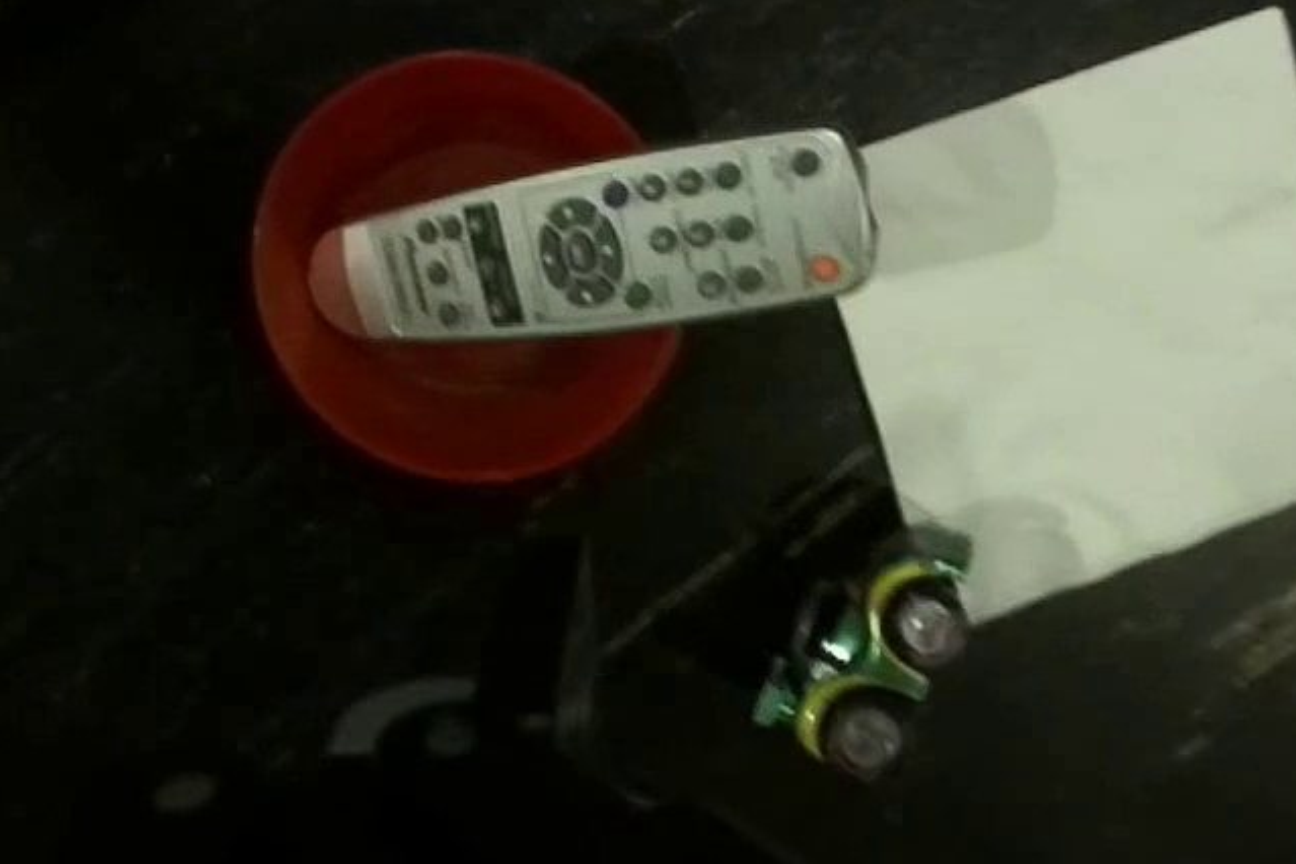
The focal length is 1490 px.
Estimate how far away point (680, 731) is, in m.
0.509
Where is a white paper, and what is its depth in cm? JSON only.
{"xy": [1132, 295], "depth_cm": 49.6}
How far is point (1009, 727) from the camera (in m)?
0.529
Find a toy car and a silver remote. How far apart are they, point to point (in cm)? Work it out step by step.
Toy car: at (867, 660), depth: about 45.4 cm
Silver remote: at (627, 248), depth: about 40.4 cm
Offset across the image: about 13.9 cm
Depth offset = 45.4 - 40.4 = 5.0 cm
Straight-line distance = sqrt(offset across the image^2 + depth offset^2) = sqrt(13.9^2 + 5.0^2) = 14.8 cm
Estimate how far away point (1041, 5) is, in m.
0.471
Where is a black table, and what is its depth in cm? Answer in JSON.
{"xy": [17, 540], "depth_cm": 46.1}
